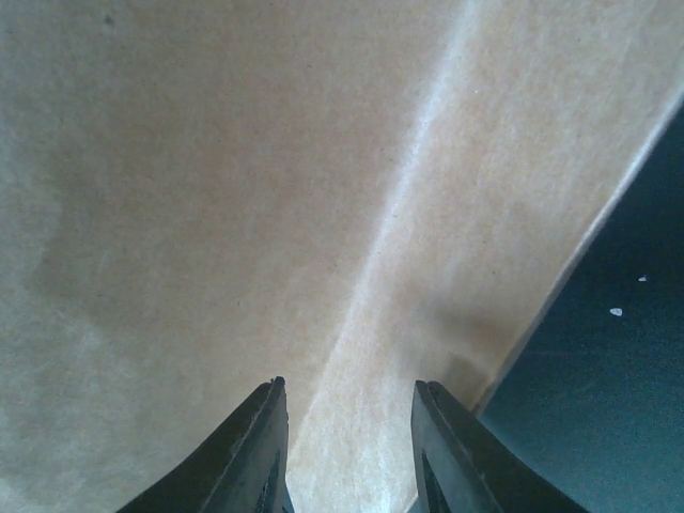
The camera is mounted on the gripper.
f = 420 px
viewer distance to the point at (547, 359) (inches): 8.0
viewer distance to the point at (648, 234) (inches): 7.0
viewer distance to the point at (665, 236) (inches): 6.8
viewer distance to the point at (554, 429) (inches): 7.7
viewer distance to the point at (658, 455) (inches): 6.4
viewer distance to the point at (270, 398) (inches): 3.5
